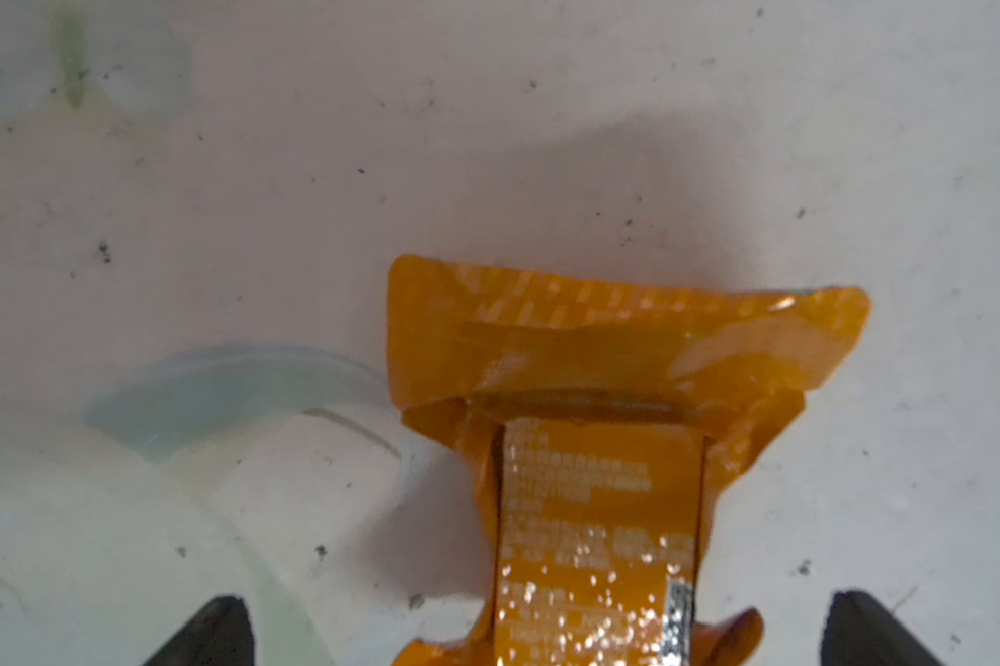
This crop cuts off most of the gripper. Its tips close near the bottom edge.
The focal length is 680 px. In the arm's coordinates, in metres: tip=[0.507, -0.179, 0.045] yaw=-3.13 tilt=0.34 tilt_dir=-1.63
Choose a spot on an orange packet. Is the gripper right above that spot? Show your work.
Orange packet: at (599, 505)
Where the gripper would land: (546, 600)
Offset right in the image: about 0.007 m
Offset up in the image: about 0.013 m
Image right, in the arm's axes = (cos(yaw), sin(yaw)) = (cos(-3.13), sin(-3.13)) = (-1.000, -0.012)
Image up, in the arm's axes = (-sin(yaw), cos(yaw)) = (0.012, -1.000)
Move = offset right * image right + offset up * image up = 0.007 * (-1.000, -0.012) + 0.013 * (0.012, -1.000) = (-0.007, -0.013) m
Goal = tip + move = (0.507, -0.179) + (-0.007, -0.013) = (0.500, -0.192) m
Length of the move = sqrt((-0.007)^2 + (-0.013)^2) = 0.015 m
Lined up (within 0.02 m)? 0.015 < 0.02, so yes
